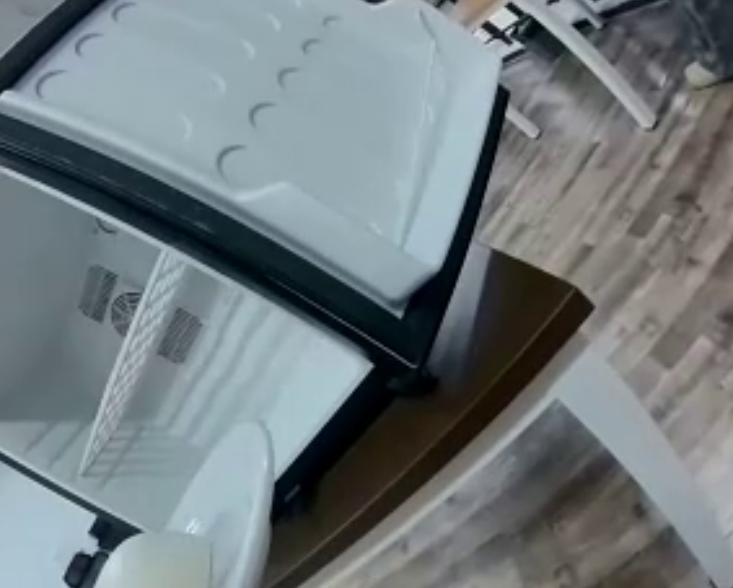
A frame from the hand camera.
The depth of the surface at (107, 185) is 25.5 cm.
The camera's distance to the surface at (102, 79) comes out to 29.1 cm.
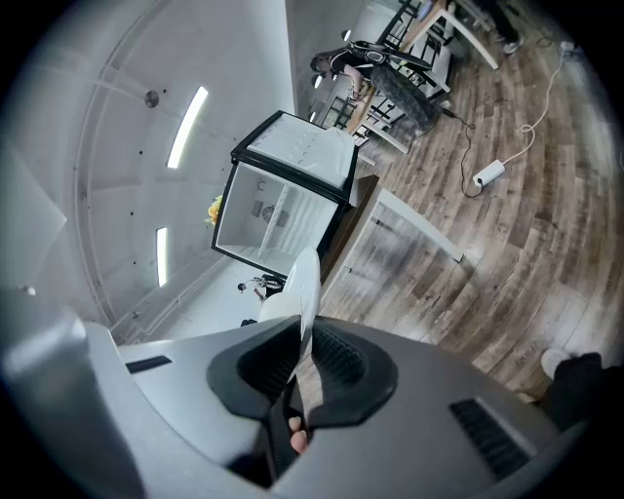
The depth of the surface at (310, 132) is 58.8 cm.
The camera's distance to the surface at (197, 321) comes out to 302.4 cm.
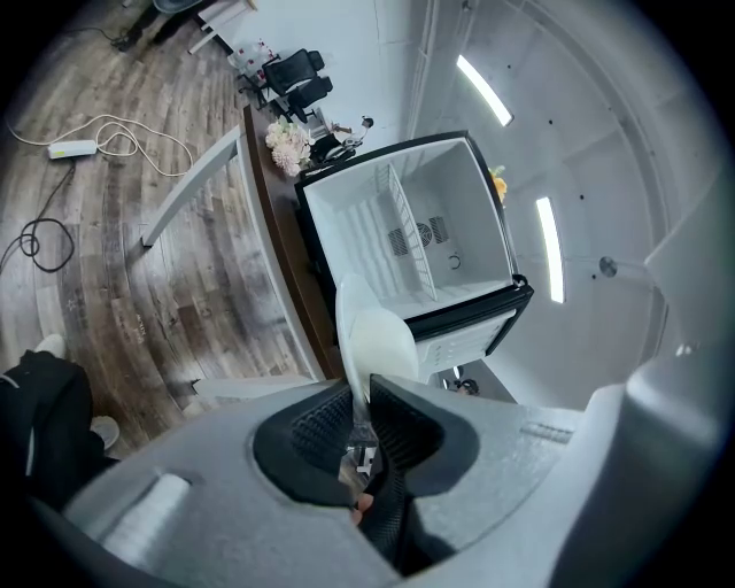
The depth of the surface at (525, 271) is 242.5 cm.
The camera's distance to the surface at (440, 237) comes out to 54.8 cm.
